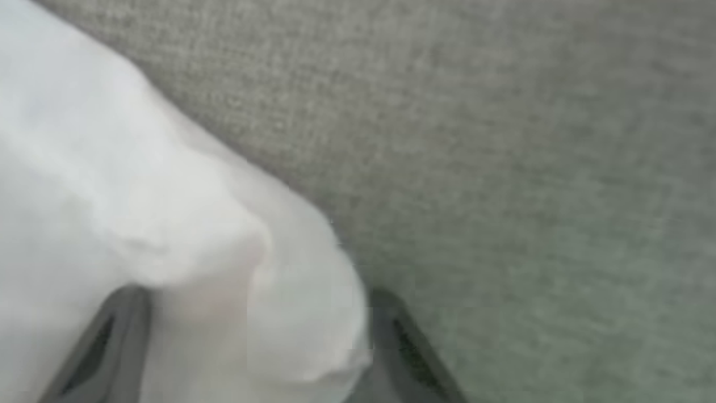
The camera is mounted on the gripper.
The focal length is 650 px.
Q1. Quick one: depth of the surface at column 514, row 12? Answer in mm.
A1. 89mm

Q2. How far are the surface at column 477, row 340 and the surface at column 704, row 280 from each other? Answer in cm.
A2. 3cm

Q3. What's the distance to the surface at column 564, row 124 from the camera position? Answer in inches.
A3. 4in

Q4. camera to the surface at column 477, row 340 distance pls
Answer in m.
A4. 0.09m

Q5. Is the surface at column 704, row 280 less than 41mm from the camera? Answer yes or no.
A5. No

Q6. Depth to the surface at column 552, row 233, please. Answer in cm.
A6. 9cm

